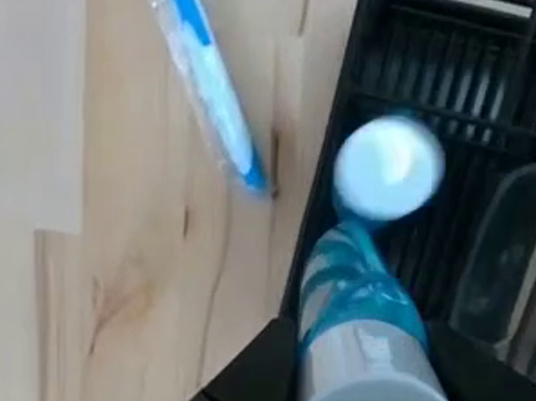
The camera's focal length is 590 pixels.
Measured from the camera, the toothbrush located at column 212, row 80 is 221 millimetres away.
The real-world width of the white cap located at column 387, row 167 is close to 25 millimetres.
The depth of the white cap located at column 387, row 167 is 133 millimetres.
